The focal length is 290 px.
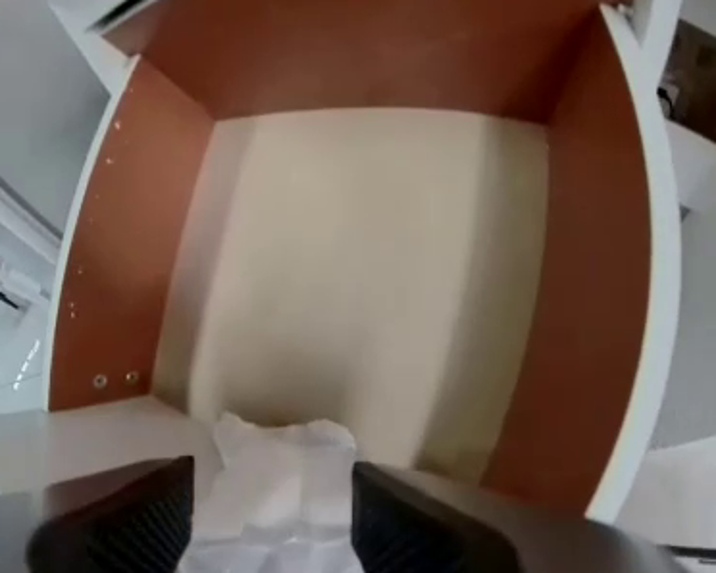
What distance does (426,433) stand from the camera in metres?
0.170

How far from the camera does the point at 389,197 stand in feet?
0.648

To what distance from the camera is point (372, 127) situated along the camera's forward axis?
209mm

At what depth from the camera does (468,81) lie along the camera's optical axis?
0.169m

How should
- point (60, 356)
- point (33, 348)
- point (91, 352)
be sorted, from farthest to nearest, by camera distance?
point (33, 348), point (91, 352), point (60, 356)

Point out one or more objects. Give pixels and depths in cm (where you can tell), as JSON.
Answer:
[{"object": "drawer", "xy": [370, 270], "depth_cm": 19.2}, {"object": "paper", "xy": [272, 487]}]

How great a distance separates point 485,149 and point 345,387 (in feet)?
0.600

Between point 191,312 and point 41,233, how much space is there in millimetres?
433

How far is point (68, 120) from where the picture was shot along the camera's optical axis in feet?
1.110

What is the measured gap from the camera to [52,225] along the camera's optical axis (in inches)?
13.49

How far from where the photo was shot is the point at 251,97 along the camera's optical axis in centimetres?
20.9

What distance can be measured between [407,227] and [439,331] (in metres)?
0.068

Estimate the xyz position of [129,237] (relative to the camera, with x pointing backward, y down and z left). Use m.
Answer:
(-0.178, -0.043, 0.170)

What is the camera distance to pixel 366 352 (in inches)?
7.26

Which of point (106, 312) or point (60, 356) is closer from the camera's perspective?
point (60, 356)

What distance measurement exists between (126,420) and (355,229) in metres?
0.222

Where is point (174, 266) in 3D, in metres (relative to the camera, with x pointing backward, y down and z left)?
(-0.226, -0.022, 0.161)
